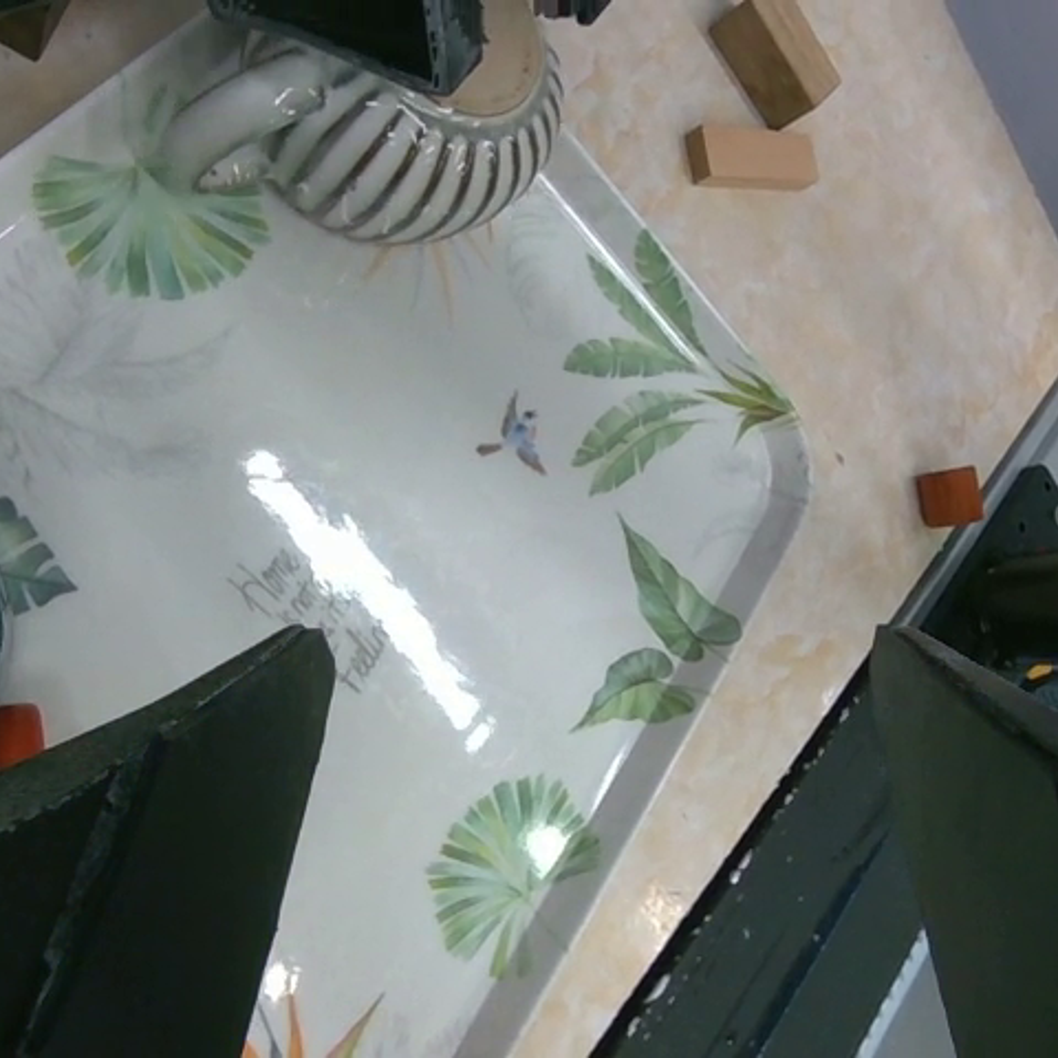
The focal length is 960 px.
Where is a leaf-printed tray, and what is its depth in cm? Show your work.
Location: (441, 450)
Edges: (81, 104), (614, 855)
Span in the image = √((614 − 81)² + (855 − 104)²) = 921 px
Physical span ≈ 31.5 cm
Depth = focal length × physical span / span in the image = 960 × 31.5 / 921 = 32.8 cm
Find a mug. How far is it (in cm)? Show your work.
Location: (397, 164)
Edges: (165, 162), (558, 106)
Span in the image = √((558 − 165)² + (162 − 106)²) = 397 px
Physical span ≈ 12.6 cm
Depth = focal length × physical span / span in the image = 960 × 12.6 / 397 = 30.5 cm
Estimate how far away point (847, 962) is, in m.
0.448
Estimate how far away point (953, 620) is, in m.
0.511
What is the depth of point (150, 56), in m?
0.298
